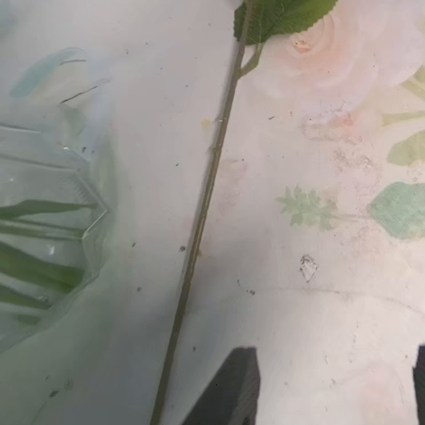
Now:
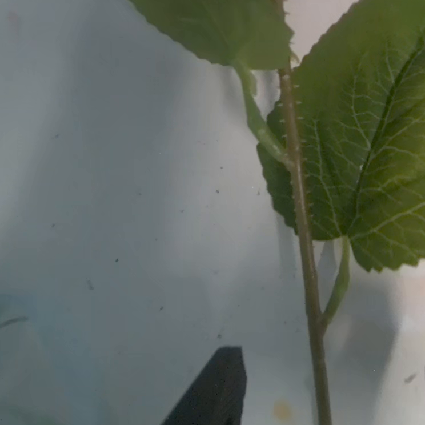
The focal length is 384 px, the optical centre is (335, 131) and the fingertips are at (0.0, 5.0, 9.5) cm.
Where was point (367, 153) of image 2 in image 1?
[281, 13]
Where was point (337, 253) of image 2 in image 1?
[256, 49]
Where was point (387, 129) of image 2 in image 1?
[293, 10]
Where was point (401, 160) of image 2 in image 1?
[295, 19]
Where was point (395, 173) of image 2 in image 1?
[290, 23]
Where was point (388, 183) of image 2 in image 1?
[286, 26]
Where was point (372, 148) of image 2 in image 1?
[284, 11]
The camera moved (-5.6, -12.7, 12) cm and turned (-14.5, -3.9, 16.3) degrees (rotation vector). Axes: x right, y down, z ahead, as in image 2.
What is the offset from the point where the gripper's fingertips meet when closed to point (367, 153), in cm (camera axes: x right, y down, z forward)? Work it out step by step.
In image 1: (281, 13)
Lens distortion: small, but non-square pixels can throw off triangulation
Depth ≈ 11.3 cm
Right of the camera = (x − centre x) × depth / focal length = (367 − 335) × 11.3 / 384 = 0.9 cm
Down from the camera = (y − centre y) × depth / focal length = (153 − 131) × 11.3 / 384 = 0.6 cm
From the fingertips = (right, down, depth) − fingertips = (0.9, 0.6, 11.3) − (0.0, 5.0, 9.5) = (0.9, -4.4, 1.8) cm
Would closing now pinch that exact spot? no
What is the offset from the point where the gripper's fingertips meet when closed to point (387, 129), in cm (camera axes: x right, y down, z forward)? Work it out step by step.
In image 1: (293, 10)
Lens distortion: small, but non-square pixels can throw off triangulation
Depth ≈ 11.2 cm
Right of the camera = (x − centre x) × depth / focal length = (387 − 335) × 11.2 / 384 = 1.5 cm
Down from the camera = (y − centre y) × depth / focal length = (129 − 131) × 11.2 / 384 = -0.1 cm
From the fingertips = (right, down, depth) − fingertips = (1.5, -0.1, 11.2) − (0.0, 5.0, 9.5) = (1.5, -5.1, 1.7) cm
Would closing now pinch that exact spot? no
